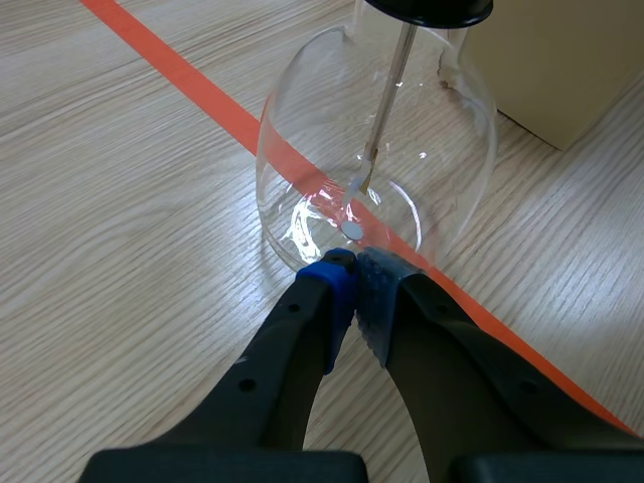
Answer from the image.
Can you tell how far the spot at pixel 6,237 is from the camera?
18.1 centimetres from the camera.

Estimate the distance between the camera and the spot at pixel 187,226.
It's roughly 19.4 centimetres from the lens.

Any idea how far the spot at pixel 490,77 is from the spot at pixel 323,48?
Approximately 17.8 centimetres.

